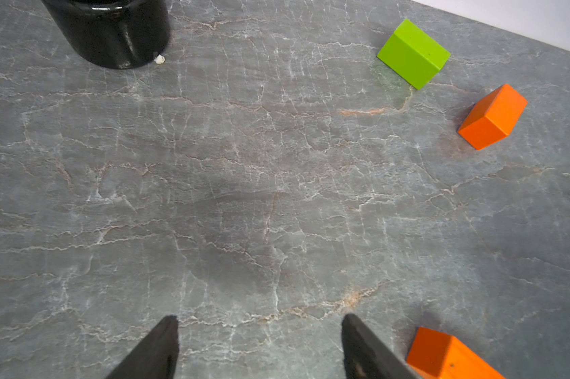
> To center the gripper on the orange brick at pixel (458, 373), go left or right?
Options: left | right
right
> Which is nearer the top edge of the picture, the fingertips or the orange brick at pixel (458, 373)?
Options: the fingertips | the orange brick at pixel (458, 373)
the fingertips
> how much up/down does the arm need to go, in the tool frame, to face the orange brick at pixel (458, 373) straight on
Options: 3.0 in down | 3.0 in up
3.0 in down
